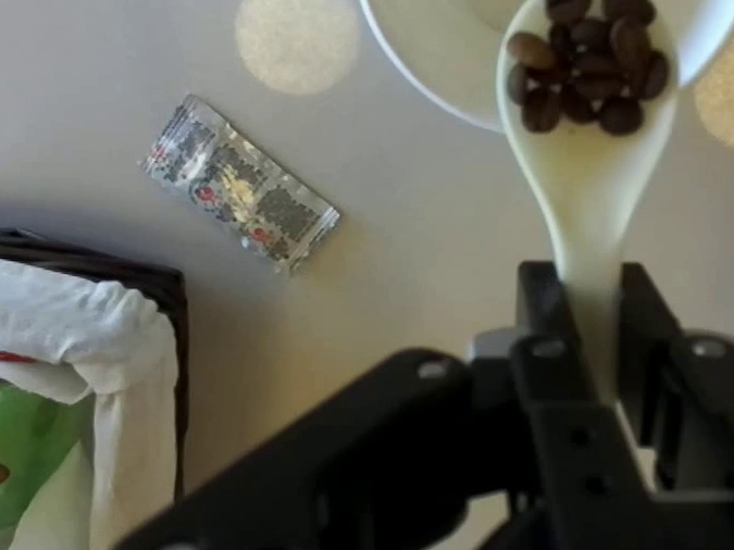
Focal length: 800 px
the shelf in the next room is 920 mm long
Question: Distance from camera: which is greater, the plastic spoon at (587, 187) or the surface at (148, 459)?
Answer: surface at (148, 459)

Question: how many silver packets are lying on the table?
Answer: one

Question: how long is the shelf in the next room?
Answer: 920 mm

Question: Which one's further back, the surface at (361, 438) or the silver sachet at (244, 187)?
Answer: silver sachet at (244, 187)

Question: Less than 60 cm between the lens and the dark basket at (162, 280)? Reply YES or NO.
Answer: YES

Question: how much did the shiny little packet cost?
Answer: can't tell from the photo

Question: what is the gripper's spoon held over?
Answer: a white round container

